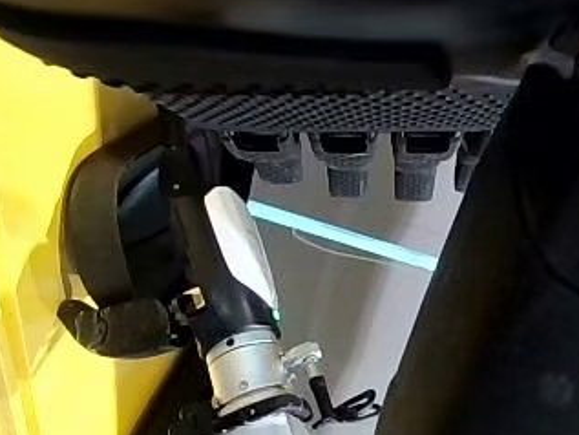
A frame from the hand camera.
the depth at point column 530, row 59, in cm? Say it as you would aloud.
six centimetres

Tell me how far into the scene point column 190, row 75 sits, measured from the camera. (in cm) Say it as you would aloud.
seven centimetres

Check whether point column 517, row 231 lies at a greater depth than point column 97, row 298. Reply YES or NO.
NO

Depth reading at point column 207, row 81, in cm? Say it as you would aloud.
seven centimetres

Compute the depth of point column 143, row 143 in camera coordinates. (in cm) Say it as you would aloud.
forty-two centimetres

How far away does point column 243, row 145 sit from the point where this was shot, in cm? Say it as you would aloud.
sixteen centimetres

